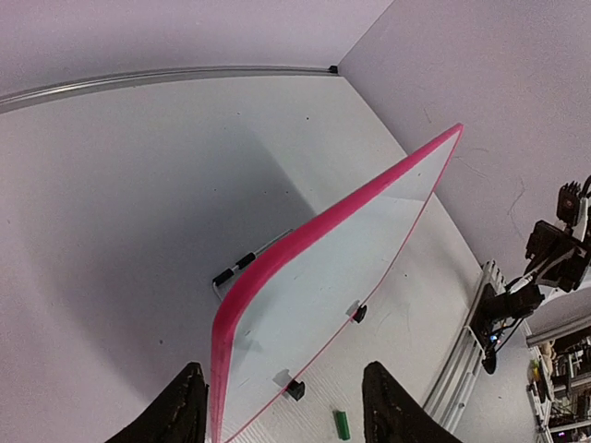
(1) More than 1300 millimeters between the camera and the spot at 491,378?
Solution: nope
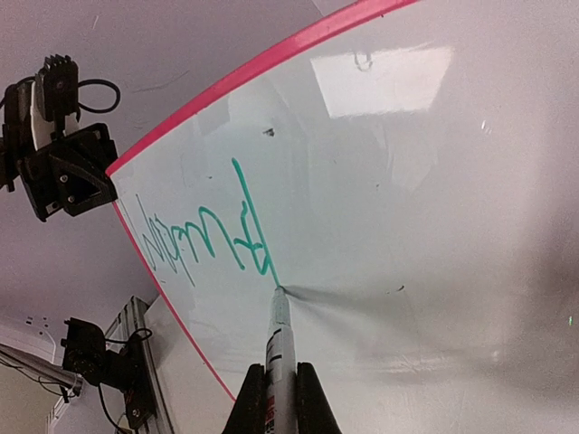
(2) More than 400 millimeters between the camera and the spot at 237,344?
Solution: nope
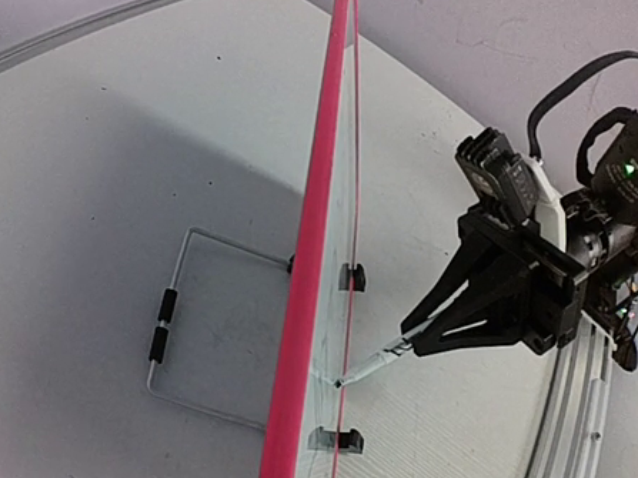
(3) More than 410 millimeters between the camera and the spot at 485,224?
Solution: nope
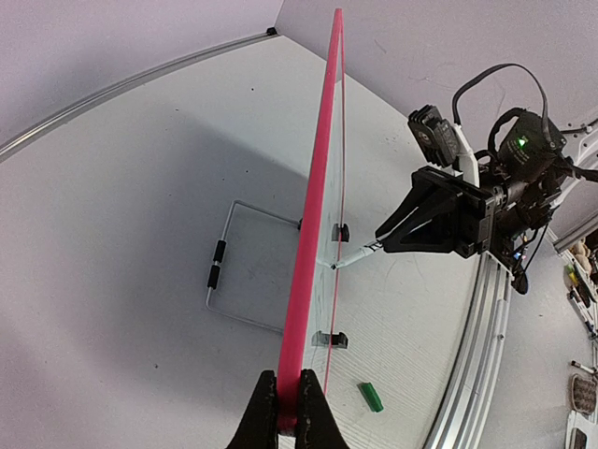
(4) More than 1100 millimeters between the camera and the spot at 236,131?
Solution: nope
